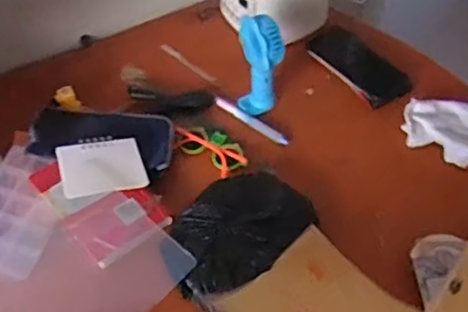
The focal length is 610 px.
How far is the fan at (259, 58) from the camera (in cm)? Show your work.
Opposite edges: (261, 14), (259, 115)
Real size across the view ≈ 14.0 cm
Size in the image = √((261 − 259)² + (115 − 14)²) = 101 px
Distance = focal length × real size ÷ size in the image = 610 × 14.0 ÷ 101 = 84.6 cm
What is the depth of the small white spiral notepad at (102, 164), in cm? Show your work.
Opposite edges: (60, 174), (143, 161)
Real size across the view ≈ 10.7 cm
Size in the image = √((143 − 60)² + (174 − 161)²) = 84 px
Distance = focal length × real size ÷ size in the image = 610 × 10.7 ÷ 84 = 77.7 cm
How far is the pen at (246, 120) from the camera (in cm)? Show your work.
Opposite edges: (215, 98), (288, 144)
Real size across the view ≈ 12.5 cm
Size in the image = √((288 − 215)² + (144 − 98)²) = 86 px
Distance = focal length × real size ÷ size in the image = 610 × 12.5 ÷ 86 = 88.7 cm
